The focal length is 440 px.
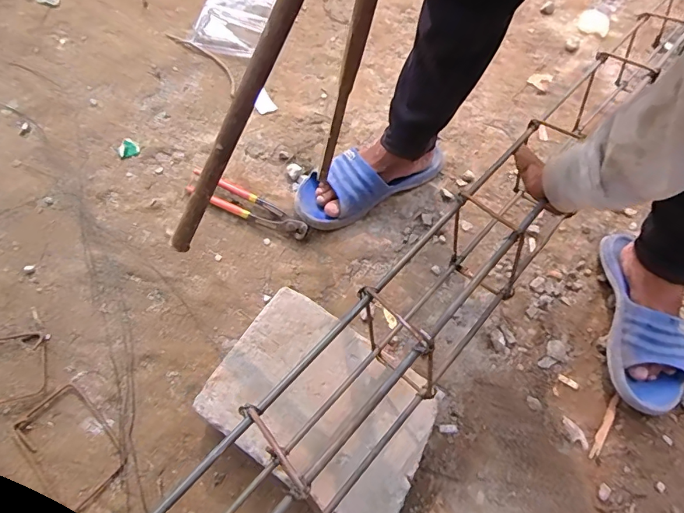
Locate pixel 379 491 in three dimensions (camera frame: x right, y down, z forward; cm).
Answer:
(4.2, 27.0, 50.8)

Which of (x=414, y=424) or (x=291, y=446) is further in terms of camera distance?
(x=414, y=424)

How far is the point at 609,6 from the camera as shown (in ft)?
3.46

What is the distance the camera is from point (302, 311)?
59.1cm

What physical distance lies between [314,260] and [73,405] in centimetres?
40.1

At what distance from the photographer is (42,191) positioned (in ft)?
2.34

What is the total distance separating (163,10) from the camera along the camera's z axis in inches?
36.95

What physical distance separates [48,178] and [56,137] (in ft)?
0.28

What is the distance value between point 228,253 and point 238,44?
0.47 meters

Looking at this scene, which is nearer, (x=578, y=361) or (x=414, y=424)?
(x=414, y=424)

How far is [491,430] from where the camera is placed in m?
0.63

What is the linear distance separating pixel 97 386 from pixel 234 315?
21.1 centimetres

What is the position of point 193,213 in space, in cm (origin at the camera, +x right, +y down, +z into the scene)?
(-17.3, -5.1, 50.6)

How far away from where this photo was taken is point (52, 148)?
0.75 m

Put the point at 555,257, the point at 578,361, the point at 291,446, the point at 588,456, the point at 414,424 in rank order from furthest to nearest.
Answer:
the point at 555,257, the point at 578,361, the point at 588,456, the point at 414,424, the point at 291,446

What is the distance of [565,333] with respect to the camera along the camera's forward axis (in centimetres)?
69.4

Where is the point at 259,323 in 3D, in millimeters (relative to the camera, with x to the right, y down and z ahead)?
(-110, 88, 577)

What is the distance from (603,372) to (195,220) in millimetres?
622

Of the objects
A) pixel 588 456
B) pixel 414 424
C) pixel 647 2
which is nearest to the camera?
pixel 414 424

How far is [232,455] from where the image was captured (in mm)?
579

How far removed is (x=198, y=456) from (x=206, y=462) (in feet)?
0.85

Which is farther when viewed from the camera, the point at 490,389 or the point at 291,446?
the point at 490,389

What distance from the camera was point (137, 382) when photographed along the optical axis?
1.988ft
